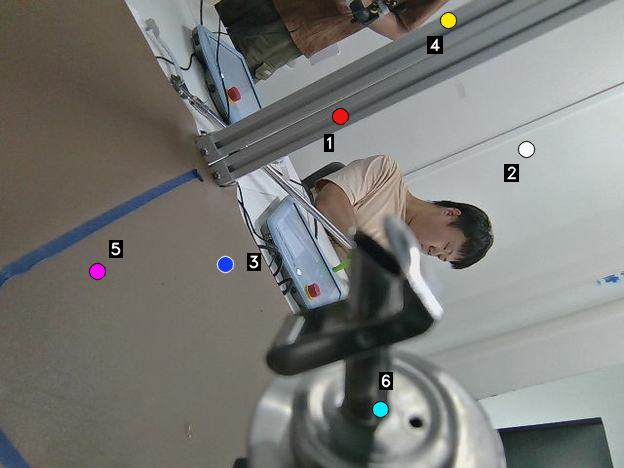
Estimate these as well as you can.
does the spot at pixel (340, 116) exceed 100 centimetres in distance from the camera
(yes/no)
no

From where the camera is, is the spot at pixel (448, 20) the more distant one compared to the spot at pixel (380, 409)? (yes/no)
yes

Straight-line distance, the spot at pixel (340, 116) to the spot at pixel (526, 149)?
212.0 centimetres

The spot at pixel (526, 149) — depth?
231.5 centimetres

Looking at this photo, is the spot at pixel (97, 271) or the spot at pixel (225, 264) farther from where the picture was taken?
the spot at pixel (225, 264)

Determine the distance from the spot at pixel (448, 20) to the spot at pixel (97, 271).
41.0 centimetres

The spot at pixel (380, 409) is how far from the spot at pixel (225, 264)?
34.9 centimetres

